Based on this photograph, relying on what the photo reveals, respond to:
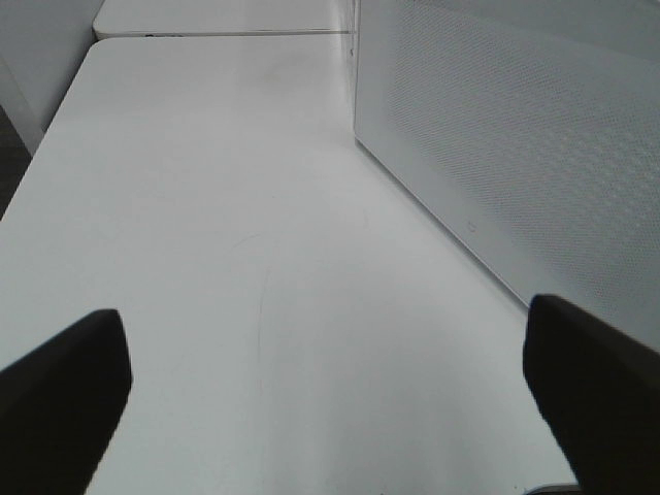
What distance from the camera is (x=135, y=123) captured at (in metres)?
0.585

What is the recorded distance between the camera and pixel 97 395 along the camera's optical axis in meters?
0.107

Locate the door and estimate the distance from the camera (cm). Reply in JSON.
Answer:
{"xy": [516, 144], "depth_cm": 35.0}

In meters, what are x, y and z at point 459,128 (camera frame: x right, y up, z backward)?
(0.101, 0.075, -0.394)

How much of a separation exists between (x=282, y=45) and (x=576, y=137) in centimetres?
48.0

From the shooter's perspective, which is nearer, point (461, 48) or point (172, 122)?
point (461, 48)

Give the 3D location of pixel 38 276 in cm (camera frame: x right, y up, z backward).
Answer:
(-25.1, -4.5, -44.5)

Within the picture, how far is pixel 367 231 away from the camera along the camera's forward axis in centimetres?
47.6

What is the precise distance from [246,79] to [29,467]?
1.974 ft

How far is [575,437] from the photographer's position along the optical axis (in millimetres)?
103

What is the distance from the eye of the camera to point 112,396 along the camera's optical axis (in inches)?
4.47

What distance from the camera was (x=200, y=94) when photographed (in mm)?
622

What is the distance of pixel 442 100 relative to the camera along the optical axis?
0.398m

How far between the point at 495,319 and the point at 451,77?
0.194m

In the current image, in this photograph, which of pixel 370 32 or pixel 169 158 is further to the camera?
pixel 169 158

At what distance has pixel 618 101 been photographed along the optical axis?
0.274m

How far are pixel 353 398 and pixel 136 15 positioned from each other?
0.640 metres

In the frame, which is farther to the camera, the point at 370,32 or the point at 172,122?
the point at 172,122
